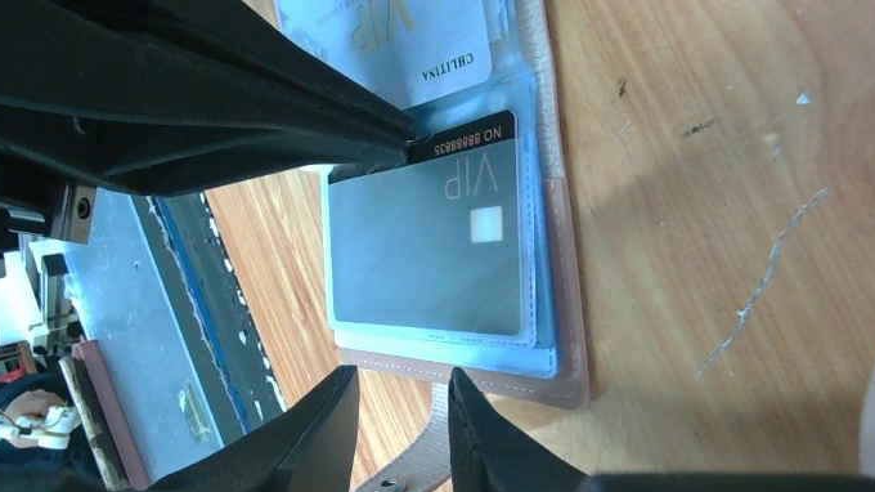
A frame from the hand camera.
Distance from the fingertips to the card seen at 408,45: 3in.
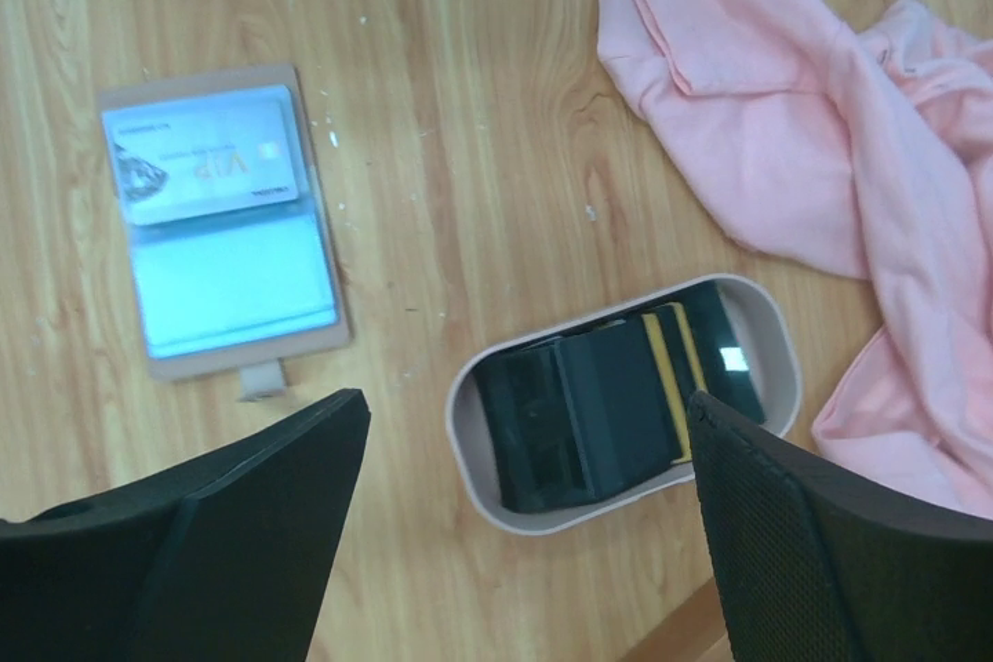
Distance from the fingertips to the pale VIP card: 10in.
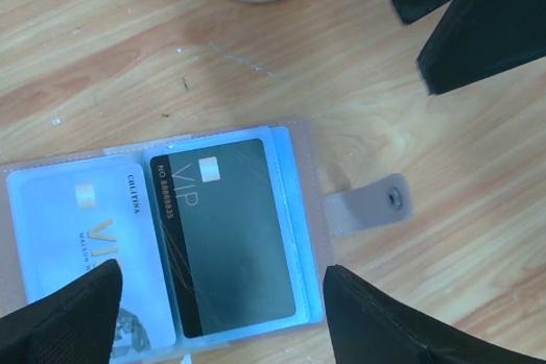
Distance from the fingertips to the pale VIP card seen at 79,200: 4in.
